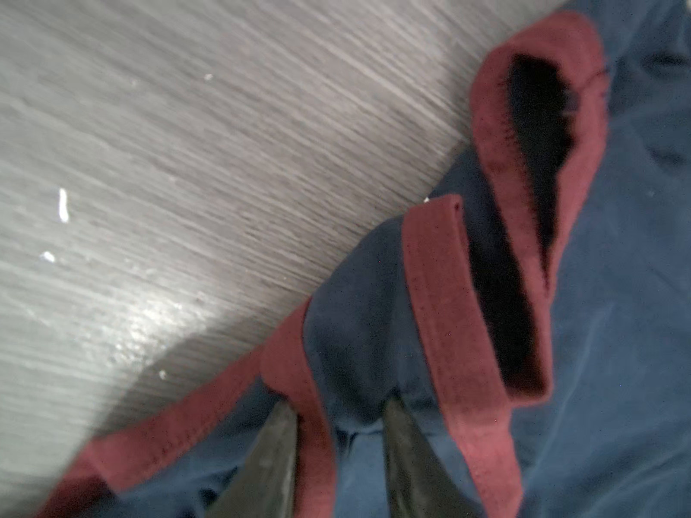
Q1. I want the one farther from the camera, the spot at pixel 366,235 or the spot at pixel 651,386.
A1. the spot at pixel 651,386

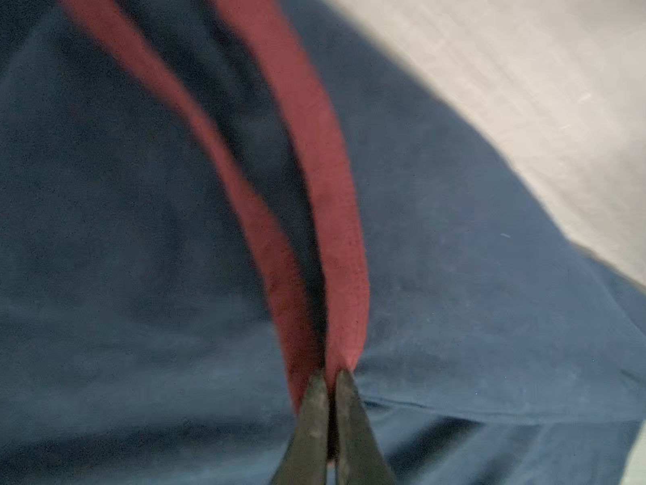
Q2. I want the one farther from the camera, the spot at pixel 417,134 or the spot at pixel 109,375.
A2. the spot at pixel 417,134

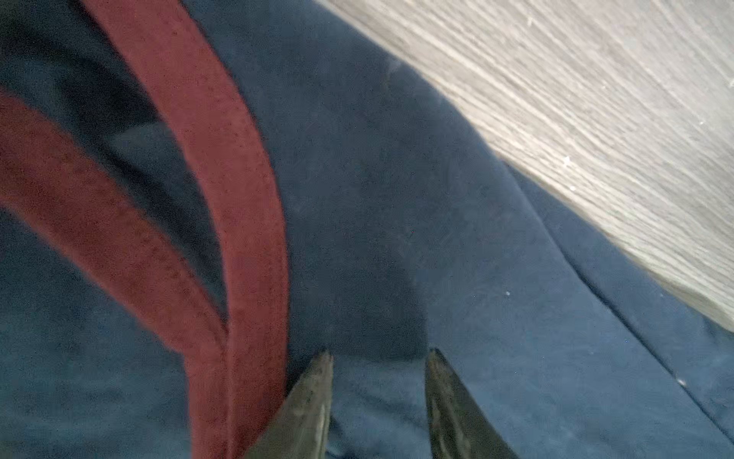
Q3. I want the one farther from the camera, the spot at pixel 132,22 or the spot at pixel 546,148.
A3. the spot at pixel 546,148

